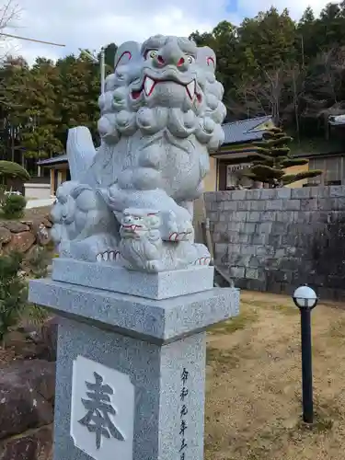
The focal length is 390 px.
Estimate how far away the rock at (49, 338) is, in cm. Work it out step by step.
Endpoints: (51, 317), (50, 360)
True size ~ 34.2 cm
Apparent size = sqrt((51 - 50)**2 + (360 - 317)**2) = 43 px
Distance = focal length * true size / apparent size = 390 * 34.2 / 43 = 310.2 cm
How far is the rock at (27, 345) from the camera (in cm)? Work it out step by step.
Endpoints: (0, 348), (46, 345)
True size ~ 37.7 cm
Apparent size = sqrt((46 - 0)**2 + (348 - 345)**2) = 46 px
Distance = focal length * true size / apparent size = 390 * 37.7 / 46 = 319.6 cm
